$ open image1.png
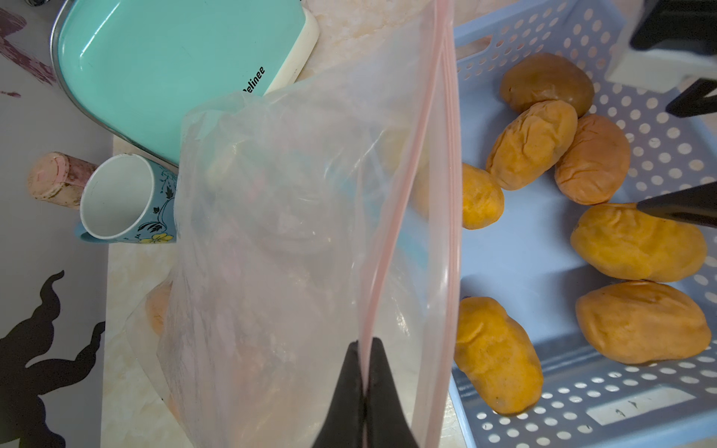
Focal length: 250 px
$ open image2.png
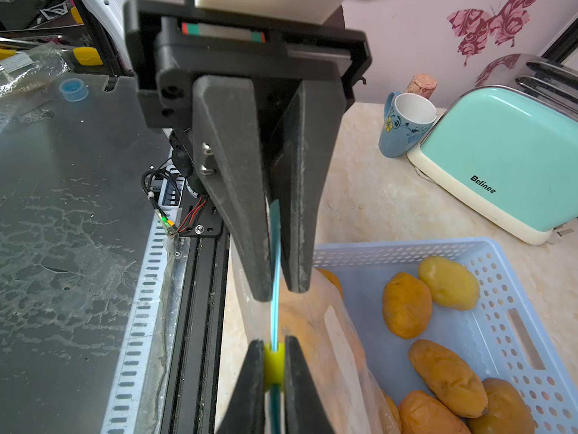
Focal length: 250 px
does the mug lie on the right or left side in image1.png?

Left

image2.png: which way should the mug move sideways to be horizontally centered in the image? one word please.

Left

